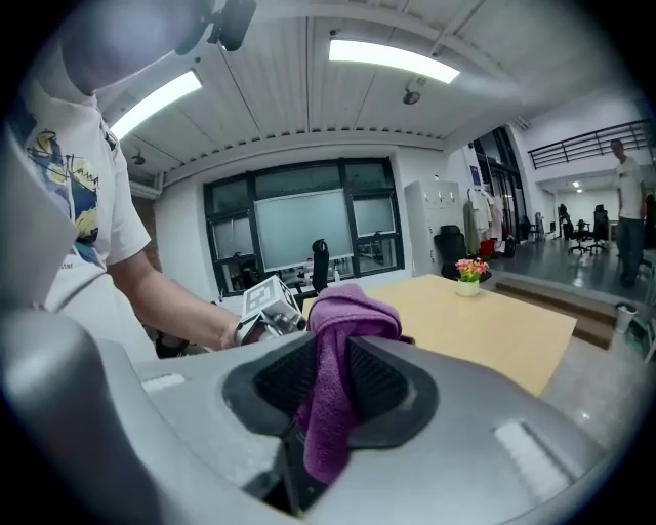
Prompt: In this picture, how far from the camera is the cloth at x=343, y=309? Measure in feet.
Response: I'd say 0.3 ft.

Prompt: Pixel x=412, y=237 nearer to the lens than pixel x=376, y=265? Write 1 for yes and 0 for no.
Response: 1

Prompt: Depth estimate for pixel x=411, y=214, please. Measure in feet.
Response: Estimated at 7.4 ft.

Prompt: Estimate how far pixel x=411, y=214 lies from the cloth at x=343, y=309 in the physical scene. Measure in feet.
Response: Close to 8.5 ft.

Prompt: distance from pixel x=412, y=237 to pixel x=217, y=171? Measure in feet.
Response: Somewhere around 10.8 ft.

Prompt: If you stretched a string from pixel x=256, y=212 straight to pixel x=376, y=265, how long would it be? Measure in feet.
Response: It's about 7.5 ft.

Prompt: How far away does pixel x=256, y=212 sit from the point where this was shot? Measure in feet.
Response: That's 7.8 ft.

